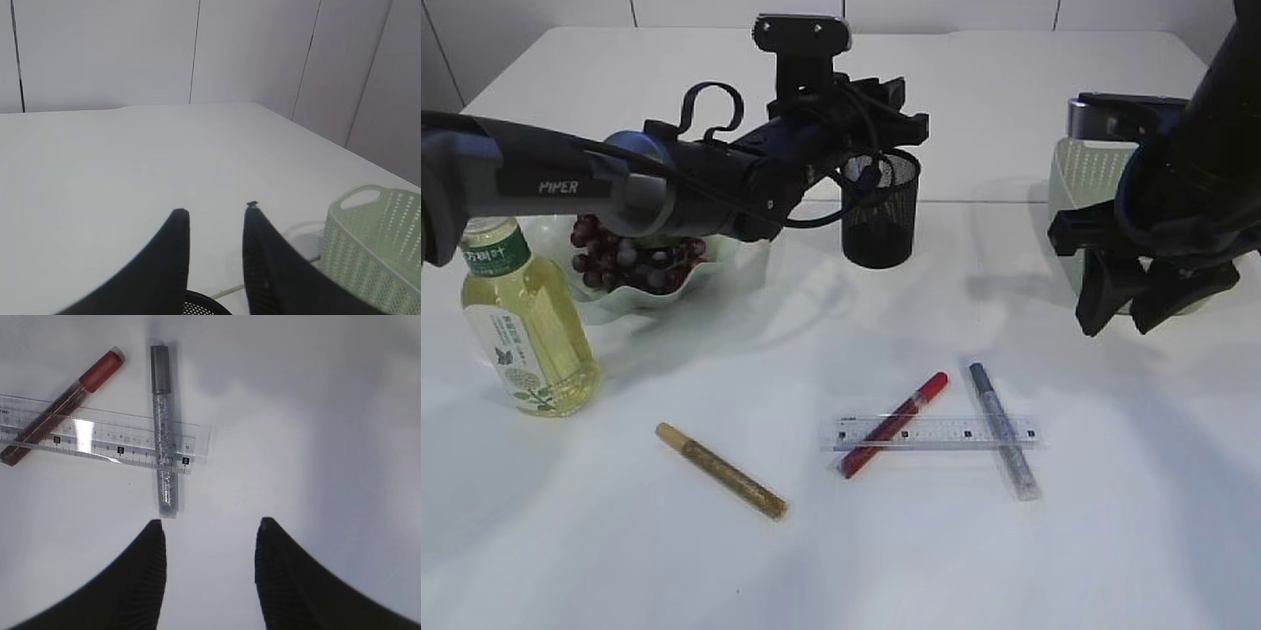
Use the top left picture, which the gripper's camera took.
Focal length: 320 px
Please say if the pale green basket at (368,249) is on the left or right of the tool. Looks like right.
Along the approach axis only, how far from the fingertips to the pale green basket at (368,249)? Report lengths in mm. It's 126 mm.
